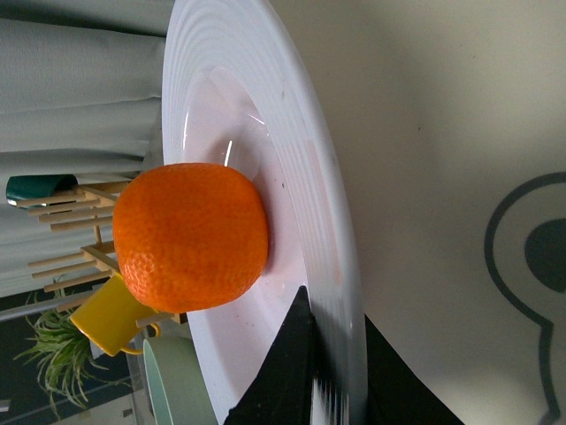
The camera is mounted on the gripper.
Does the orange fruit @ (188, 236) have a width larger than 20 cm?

No

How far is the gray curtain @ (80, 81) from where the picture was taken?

29.2 cm

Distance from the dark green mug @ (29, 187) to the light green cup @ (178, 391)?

37.4 cm

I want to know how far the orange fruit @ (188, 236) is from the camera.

13.6 cm

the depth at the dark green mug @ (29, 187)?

47.7 cm

